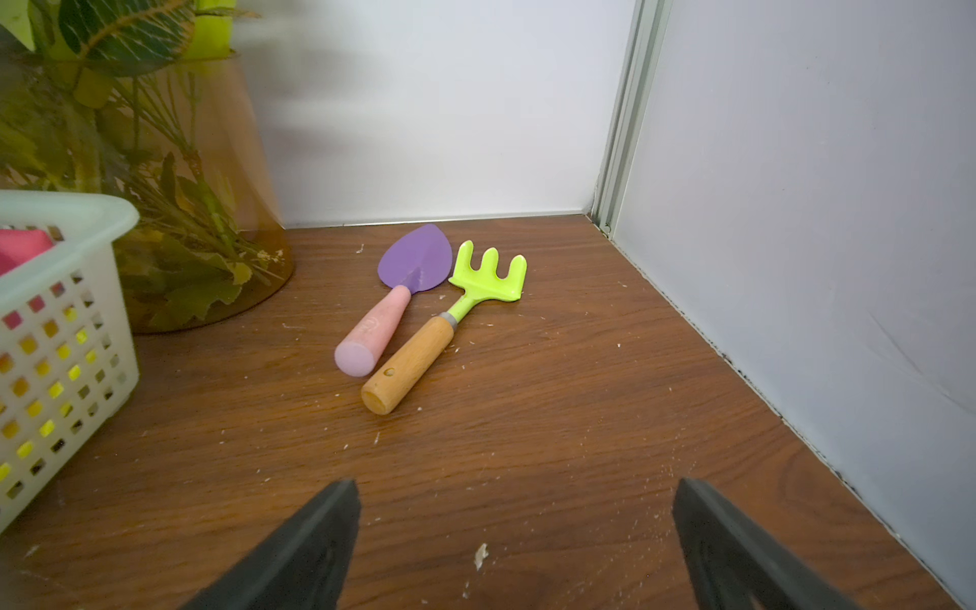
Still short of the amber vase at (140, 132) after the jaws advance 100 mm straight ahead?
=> yes
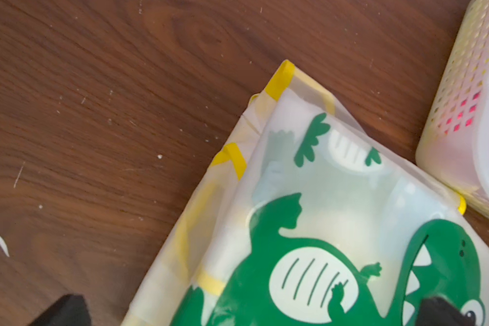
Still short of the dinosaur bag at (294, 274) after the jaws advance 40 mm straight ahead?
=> yes
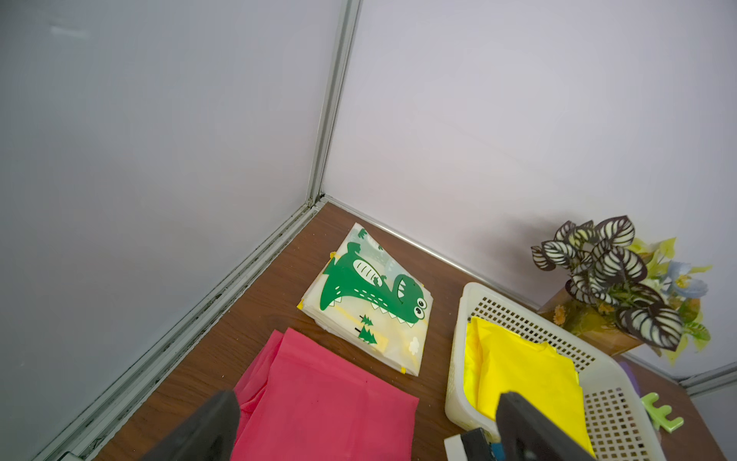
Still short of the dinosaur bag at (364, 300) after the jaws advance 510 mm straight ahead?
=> no
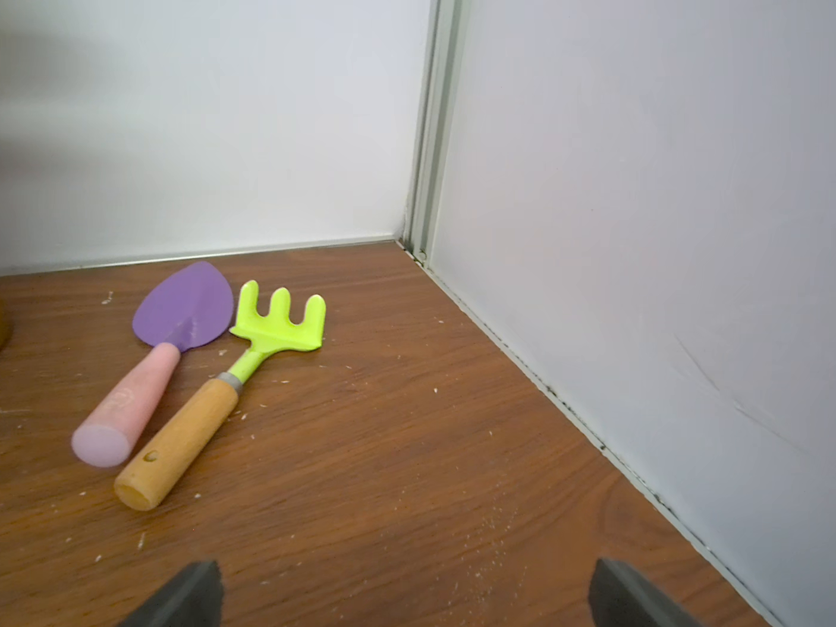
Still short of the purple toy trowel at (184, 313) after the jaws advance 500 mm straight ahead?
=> no
